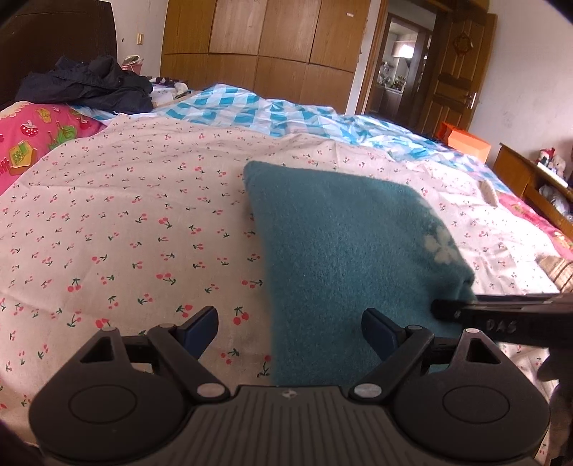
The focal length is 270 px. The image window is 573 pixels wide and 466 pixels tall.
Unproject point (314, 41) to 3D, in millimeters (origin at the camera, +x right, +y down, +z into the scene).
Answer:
(210, -1686, 1685)

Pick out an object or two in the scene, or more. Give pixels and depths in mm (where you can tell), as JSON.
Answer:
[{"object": "pink printed blanket", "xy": [31, 139]}, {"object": "teal fleece garment", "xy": [343, 243]}, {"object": "cherry-print sheet", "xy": [124, 215], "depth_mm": 272}, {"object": "orange box", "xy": [465, 141], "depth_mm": 1015}, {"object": "blue checked quilt", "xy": [286, 110]}, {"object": "wooden wardrobe", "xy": [265, 39], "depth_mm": 1659}]

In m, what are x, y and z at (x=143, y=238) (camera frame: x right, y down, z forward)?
(-0.154, -0.011, 0.252)

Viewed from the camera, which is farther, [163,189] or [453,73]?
[453,73]

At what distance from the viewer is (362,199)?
0.898 ft

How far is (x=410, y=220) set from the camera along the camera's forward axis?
25.4 centimetres

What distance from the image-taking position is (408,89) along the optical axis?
340.8 cm

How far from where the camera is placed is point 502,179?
1263 millimetres

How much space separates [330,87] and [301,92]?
0.261 metres

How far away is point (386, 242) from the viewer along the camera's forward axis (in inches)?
8.73

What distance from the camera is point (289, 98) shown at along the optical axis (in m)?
2.011

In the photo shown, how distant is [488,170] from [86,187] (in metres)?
1.329

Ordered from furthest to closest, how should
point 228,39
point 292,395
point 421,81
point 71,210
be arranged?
point 421,81 → point 228,39 → point 71,210 → point 292,395

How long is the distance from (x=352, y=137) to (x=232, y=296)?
681 millimetres

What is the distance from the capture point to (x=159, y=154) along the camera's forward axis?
0.436 metres

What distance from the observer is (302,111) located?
80.9 cm

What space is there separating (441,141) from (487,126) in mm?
1302

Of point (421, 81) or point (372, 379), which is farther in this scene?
point (421, 81)
